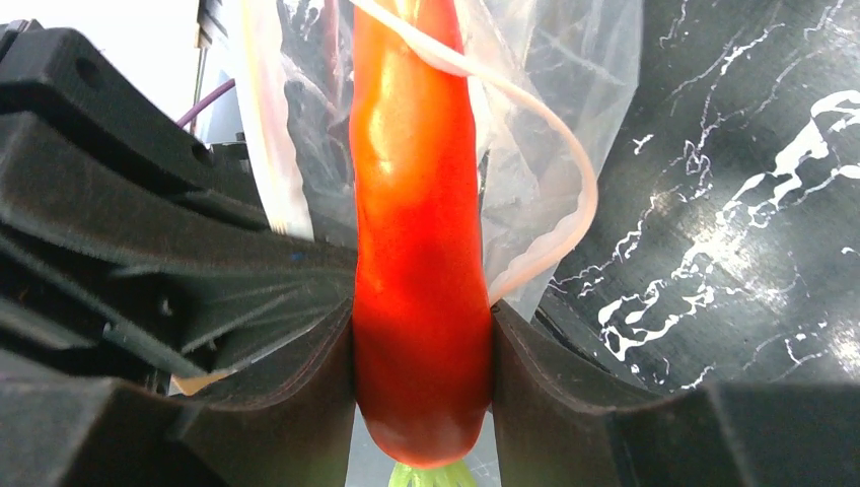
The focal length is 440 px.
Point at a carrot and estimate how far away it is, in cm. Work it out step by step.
Position in the image: (422, 301)
Endpoints: (359, 243), (480, 241)
Apparent span = √((480 - 359)² + (243 - 241)²) = 121 px
Actual span ≈ 2.9 cm
Distance from the camera = focal length · actual span / apparent span = 440 · 2.9 / 121 = 10.5 cm
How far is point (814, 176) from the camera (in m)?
0.24
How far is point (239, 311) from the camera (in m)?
0.14
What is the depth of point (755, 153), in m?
0.26
